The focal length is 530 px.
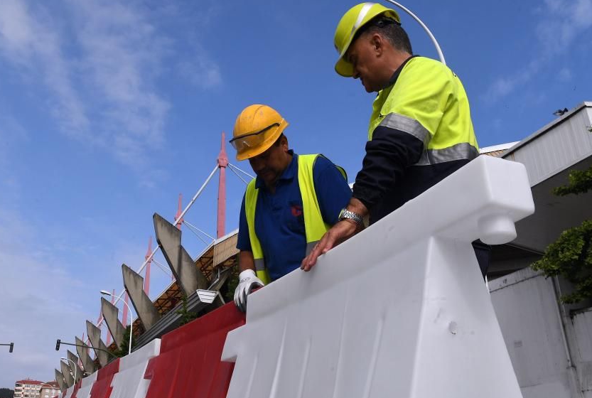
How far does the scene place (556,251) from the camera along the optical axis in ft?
23.6

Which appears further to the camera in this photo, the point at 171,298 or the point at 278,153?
the point at 171,298

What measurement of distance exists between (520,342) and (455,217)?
8823 mm

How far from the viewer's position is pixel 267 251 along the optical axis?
2.80 meters

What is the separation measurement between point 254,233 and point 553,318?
719 centimetres

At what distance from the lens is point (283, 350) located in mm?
1705

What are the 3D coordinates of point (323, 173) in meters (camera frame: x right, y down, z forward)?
(0.14, -0.13, 2.76)

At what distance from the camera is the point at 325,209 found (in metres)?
2.68

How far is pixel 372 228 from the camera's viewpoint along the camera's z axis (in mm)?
1382

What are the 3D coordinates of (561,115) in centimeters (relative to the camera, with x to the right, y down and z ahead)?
(432, -136, 863)

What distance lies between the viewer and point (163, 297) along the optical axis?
43263 mm

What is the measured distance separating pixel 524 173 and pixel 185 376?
2.24 m

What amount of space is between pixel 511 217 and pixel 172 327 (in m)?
36.1

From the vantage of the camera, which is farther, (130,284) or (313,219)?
(130,284)

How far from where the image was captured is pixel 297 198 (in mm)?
2711

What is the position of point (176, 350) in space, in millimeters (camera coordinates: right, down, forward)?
(-717, 905, 3159)

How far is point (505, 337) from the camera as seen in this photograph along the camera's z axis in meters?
9.29

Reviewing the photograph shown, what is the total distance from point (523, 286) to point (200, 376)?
7.88 metres

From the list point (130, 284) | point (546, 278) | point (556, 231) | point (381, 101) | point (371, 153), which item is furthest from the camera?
point (130, 284)

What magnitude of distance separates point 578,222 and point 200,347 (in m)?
11.1

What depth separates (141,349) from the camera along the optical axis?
401 centimetres

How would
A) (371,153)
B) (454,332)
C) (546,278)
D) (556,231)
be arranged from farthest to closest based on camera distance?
(556,231) → (546,278) → (371,153) → (454,332)

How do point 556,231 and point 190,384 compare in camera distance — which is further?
point 556,231
